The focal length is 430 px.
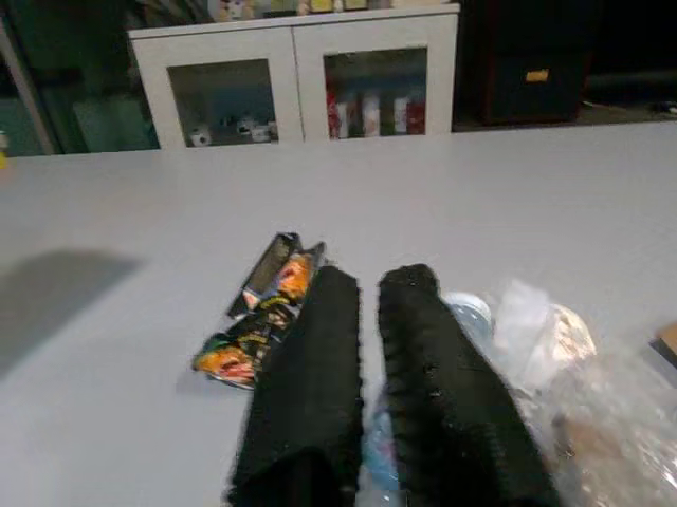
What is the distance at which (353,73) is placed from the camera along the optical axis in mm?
1003

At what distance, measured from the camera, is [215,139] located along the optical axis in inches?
43.95

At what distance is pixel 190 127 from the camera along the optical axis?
1080 millimetres

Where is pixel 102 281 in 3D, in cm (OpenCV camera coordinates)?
(-18.0, 2.4, 32.4)

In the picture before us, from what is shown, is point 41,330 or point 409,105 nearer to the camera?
point 41,330

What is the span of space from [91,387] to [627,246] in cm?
36.5

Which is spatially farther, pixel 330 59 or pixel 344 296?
pixel 330 59

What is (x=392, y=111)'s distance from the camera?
111.9cm

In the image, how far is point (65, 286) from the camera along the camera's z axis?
1.055 feet

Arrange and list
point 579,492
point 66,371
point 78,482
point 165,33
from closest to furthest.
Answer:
1. point 579,492
2. point 78,482
3. point 66,371
4. point 165,33

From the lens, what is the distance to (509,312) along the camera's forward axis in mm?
197

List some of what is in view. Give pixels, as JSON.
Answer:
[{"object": "clear plastic bottle", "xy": [465, 314]}]

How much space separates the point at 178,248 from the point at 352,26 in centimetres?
77.2

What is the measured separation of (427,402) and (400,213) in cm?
34.2

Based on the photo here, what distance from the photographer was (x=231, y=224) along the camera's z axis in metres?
0.402

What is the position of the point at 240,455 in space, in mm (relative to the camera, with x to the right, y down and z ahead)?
(-14, 29, 60)

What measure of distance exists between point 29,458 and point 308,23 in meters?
0.952

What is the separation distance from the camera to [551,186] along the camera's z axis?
43.2 cm
